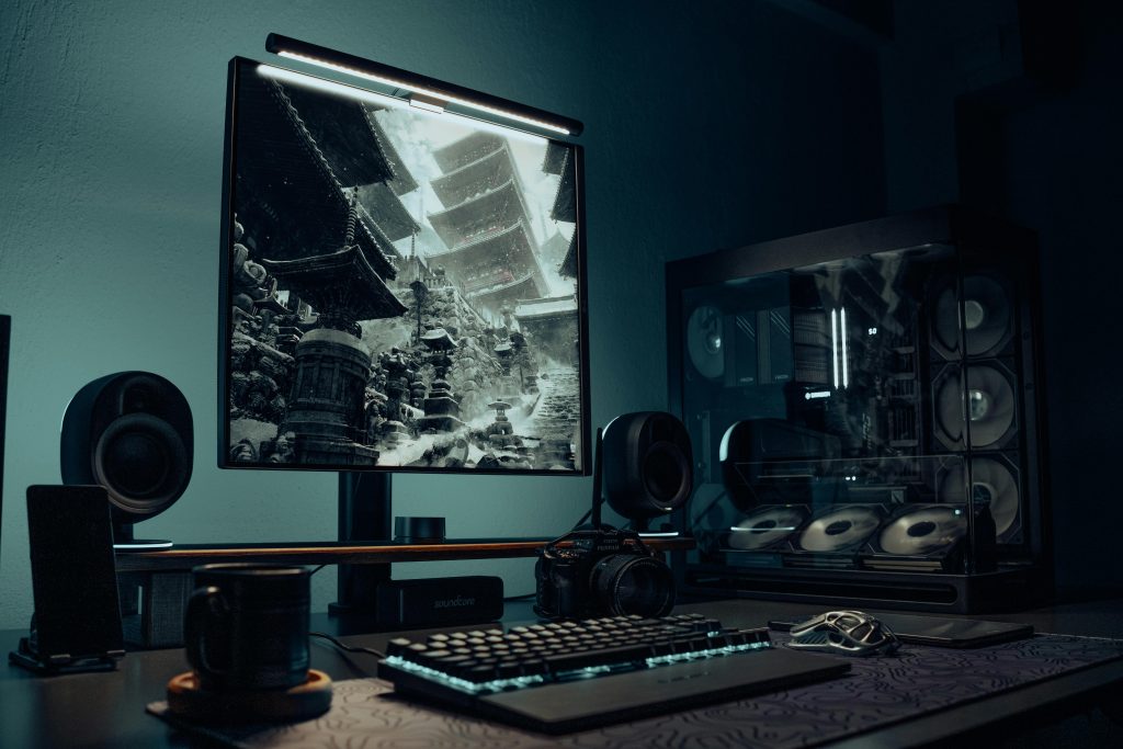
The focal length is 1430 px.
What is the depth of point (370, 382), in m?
1.572
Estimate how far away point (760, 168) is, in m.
2.618
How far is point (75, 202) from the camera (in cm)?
165.4
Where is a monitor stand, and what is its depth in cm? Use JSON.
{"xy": [360, 531], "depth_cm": 165.0}
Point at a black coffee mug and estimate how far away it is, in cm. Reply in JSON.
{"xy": [248, 626], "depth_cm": 112.9}
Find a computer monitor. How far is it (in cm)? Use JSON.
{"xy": [396, 286], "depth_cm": 160.9}
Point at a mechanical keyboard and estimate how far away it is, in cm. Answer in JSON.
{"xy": [594, 668], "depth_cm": 119.4}
